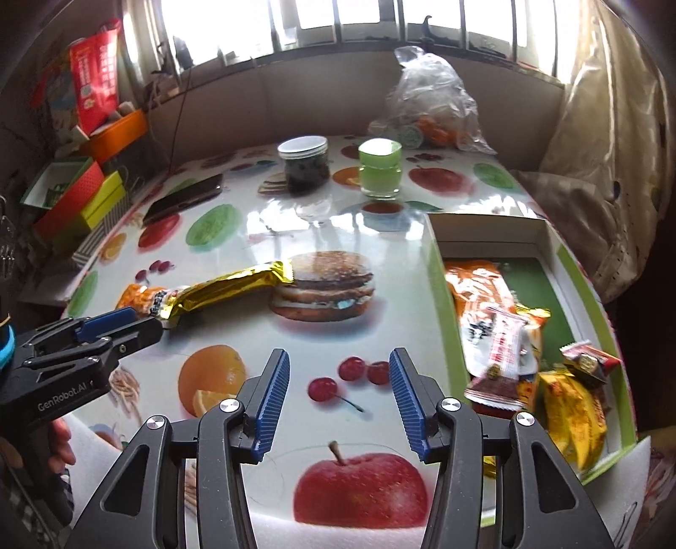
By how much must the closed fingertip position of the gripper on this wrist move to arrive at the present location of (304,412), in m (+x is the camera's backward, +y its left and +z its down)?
(-0.031, 0.023, 0.048)

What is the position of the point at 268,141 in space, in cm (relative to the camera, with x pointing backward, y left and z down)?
(-53.9, 16.5, -35.1)

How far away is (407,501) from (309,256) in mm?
226

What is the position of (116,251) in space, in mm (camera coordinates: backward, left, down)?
(-327, 382, -63)

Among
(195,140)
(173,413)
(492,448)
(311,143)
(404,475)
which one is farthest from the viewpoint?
(195,140)

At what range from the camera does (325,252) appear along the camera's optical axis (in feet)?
0.842

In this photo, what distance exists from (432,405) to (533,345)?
122 millimetres

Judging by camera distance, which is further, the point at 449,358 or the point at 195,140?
the point at 195,140

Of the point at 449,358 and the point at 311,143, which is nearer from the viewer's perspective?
the point at 449,358

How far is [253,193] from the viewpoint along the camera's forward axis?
36.0 cm

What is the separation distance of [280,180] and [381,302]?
0.274m

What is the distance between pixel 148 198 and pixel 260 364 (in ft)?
1.701

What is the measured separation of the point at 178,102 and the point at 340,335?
69.4 centimetres

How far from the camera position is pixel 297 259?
0.255 metres

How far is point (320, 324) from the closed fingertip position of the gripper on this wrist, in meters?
0.077

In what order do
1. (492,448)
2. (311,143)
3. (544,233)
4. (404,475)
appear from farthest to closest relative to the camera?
(311,143) > (544,233) > (404,475) > (492,448)

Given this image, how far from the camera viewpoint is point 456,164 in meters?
0.369

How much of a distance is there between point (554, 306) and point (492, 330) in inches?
4.43

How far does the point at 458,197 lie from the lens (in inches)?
11.92

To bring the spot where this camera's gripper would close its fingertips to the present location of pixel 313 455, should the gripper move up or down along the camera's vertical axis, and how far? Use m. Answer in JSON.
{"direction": "down", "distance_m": 0.071}

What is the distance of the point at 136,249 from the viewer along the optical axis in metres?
0.316

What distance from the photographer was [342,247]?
0.259 m

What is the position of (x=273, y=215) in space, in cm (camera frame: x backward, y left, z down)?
(-31.2, 7.9, -9.1)

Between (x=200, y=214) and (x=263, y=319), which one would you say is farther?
(x=200, y=214)

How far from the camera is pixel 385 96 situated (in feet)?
1.477

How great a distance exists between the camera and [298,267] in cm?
24.7

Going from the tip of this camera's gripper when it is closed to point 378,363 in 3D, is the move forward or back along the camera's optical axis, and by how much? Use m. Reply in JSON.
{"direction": "forward", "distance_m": 0.049}
